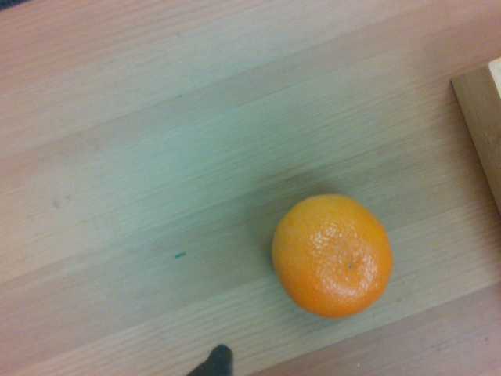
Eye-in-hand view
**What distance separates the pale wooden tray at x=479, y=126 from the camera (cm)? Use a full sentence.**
The range from the camera to the pale wooden tray at x=479, y=126 is 22.1 cm.

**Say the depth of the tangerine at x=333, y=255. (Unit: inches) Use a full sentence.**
The distance between the lens and the tangerine at x=333, y=255 is 7.5 in.

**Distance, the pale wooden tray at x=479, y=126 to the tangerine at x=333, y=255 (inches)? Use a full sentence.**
The Euclidean distance from the pale wooden tray at x=479, y=126 to the tangerine at x=333, y=255 measures 3.8 in.

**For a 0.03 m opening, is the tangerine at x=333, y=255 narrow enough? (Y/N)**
N

